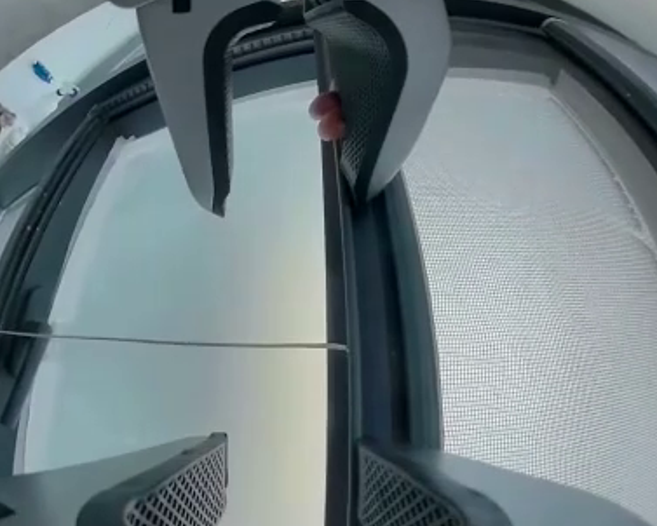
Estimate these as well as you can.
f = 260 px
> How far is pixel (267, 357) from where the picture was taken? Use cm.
About 18.1 centimetres from the camera.
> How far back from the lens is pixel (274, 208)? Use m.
Approximately 0.253 metres.
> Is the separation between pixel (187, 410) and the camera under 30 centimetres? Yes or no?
yes
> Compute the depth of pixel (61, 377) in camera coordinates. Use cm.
18.3 centimetres or so.
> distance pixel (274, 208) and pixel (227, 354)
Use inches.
That's roughly 5.7 inches.
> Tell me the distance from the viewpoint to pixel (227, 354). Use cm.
18.5 centimetres or so.
